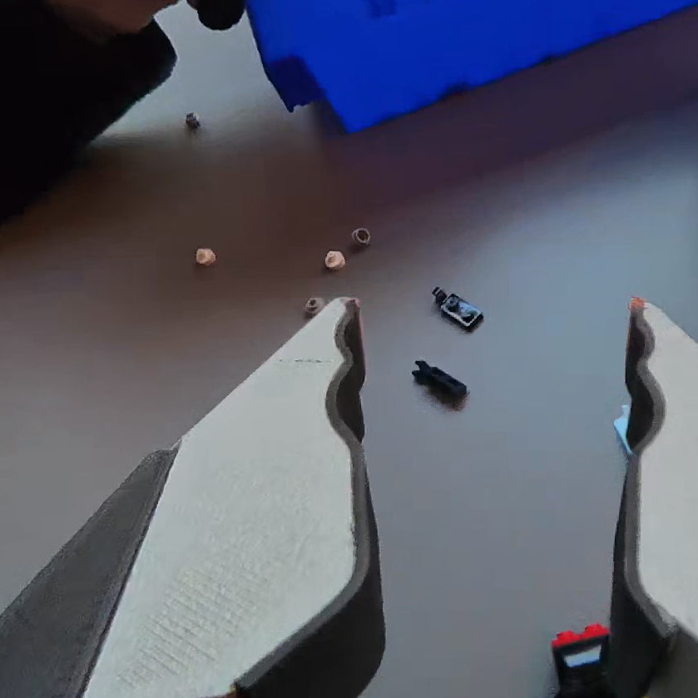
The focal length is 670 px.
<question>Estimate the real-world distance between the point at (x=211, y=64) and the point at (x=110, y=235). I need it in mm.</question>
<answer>Approx. 129 mm</answer>
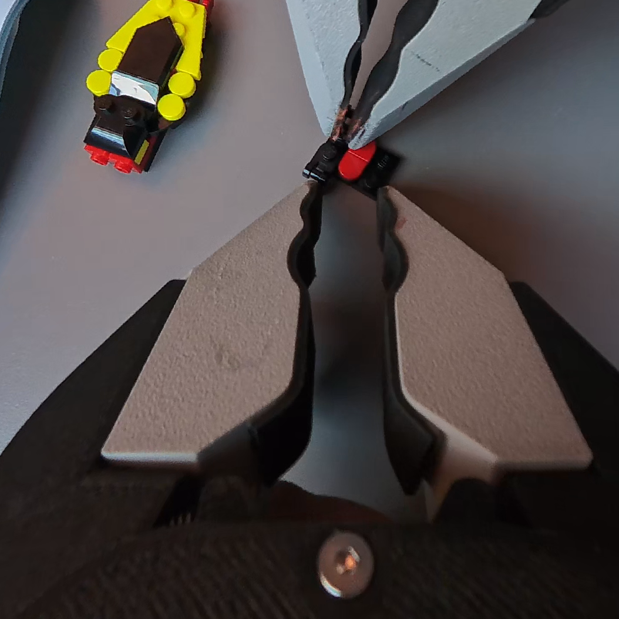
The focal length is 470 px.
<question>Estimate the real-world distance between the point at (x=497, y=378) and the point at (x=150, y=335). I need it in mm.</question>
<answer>Approx. 59 mm</answer>
